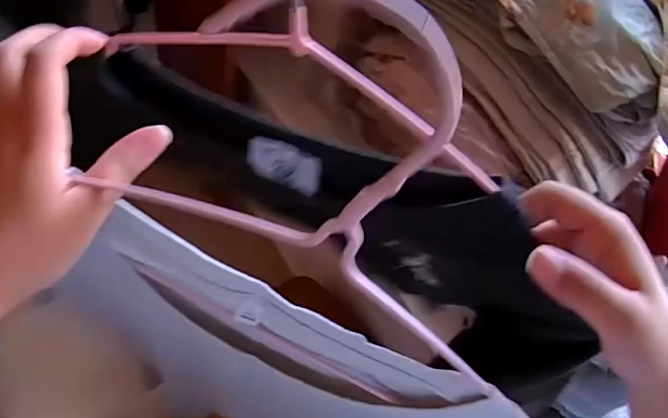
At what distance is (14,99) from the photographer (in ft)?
0.630

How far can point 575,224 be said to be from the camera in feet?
0.748

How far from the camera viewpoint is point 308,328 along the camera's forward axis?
258 millimetres

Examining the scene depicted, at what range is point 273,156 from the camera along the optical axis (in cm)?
30.3

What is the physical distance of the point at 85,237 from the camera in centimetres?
21.2

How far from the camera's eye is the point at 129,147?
0.224 m

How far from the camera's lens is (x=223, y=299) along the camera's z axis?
0.865 feet

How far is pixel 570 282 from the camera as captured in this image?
0.199 metres
